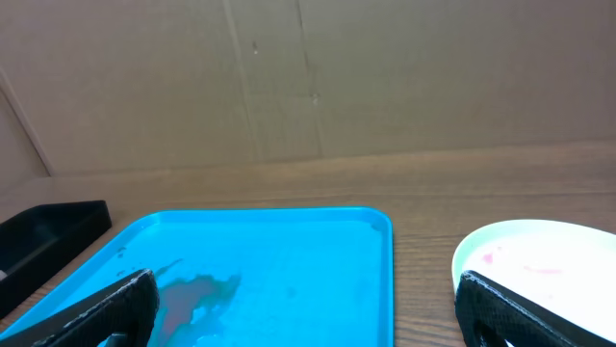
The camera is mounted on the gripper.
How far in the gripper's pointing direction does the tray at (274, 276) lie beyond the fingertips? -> 20.8cm.
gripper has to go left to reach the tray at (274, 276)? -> Yes.
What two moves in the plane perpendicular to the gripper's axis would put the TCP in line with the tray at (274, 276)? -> 3.7cm left and 18.9cm down.
